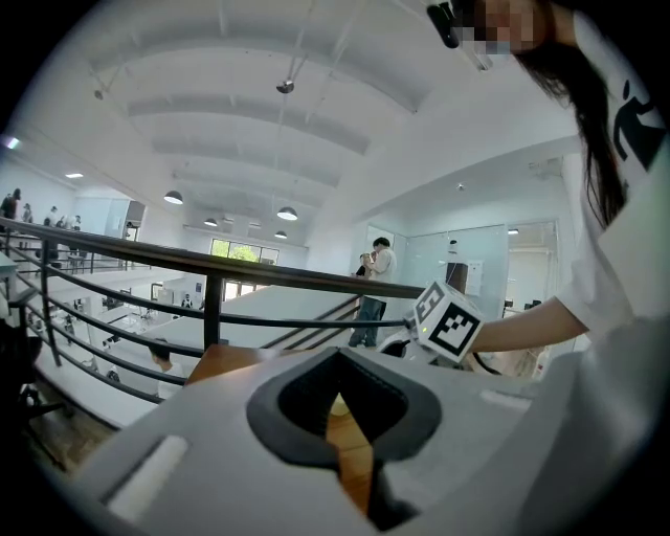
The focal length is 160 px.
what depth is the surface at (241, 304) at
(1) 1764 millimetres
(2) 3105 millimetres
(1) 1764 millimetres
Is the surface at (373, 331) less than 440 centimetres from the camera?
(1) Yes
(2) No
(1) Yes
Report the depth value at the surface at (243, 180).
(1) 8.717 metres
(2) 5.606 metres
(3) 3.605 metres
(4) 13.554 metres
(3) 3.605 metres
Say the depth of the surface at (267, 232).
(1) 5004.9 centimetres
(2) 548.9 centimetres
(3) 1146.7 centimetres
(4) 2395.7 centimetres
(2) 548.9 centimetres
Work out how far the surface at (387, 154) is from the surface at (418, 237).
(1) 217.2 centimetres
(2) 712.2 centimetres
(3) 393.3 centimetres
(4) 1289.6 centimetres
(1) 217.2 centimetres
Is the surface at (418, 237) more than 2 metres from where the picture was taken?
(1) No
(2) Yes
(2) Yes
